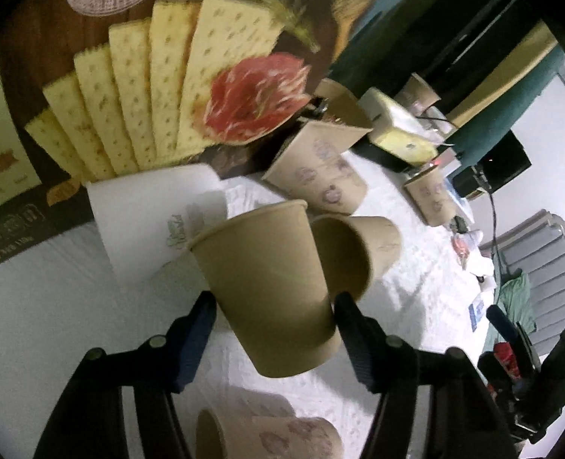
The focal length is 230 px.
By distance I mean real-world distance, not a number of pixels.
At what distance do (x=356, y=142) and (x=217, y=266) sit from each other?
0.960 feet

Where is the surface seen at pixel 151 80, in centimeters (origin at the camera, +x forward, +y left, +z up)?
(8.0, 6.2, 7.2)

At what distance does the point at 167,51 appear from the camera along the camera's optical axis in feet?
0.232

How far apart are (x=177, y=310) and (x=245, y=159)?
13.5cm

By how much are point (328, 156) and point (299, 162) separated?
0.028 metres

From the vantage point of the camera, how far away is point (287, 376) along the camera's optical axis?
3.89 inches

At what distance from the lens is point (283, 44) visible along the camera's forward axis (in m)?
0.100

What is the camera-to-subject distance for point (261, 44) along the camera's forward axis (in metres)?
0.094

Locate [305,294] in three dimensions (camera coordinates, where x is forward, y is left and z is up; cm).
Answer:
(10.0, -1.0, -2.9)

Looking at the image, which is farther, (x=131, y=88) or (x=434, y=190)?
(x=434, y=190)

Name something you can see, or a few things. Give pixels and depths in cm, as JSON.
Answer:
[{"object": "white cup", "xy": [156, 217], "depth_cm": 10.9}, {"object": "plain brown paper cup", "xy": [269, 292], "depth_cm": 9.5}]

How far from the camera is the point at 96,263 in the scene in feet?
0.423

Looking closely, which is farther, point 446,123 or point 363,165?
point 446,123

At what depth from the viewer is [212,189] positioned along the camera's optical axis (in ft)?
0.459

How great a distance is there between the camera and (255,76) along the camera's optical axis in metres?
0.115

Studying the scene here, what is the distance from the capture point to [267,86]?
128 millimetres

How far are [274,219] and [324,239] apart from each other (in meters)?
0.099

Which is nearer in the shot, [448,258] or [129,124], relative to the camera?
[129,124]
